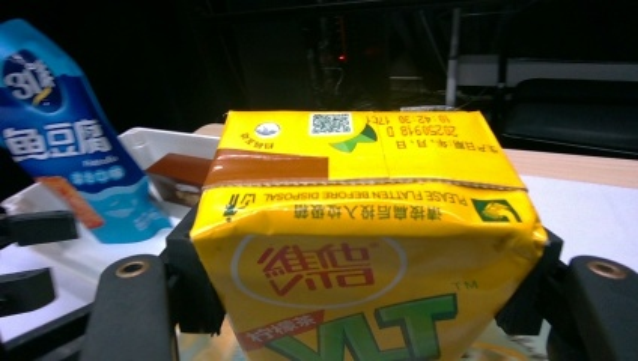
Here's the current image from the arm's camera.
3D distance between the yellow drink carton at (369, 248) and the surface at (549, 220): 35.9 cm
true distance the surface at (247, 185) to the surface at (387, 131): 3.7 cm
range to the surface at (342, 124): 8.3 cm
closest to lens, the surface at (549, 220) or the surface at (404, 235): the surface at (404, 235)
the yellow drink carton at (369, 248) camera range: 6.3 cm
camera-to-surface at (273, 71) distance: 160.6 cm
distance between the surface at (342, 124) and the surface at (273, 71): 162.5 cm
